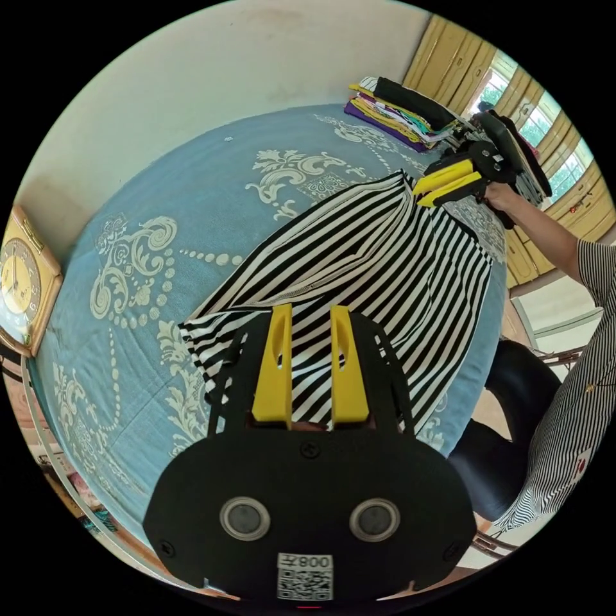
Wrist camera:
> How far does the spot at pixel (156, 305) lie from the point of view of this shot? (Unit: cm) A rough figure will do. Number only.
23
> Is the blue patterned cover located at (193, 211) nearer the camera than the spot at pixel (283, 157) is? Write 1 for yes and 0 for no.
1
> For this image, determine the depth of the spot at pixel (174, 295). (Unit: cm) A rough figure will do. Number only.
24
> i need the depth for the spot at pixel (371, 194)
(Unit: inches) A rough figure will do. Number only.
13
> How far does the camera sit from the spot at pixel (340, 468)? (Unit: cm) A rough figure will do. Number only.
4
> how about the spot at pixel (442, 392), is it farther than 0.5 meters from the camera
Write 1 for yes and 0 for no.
0
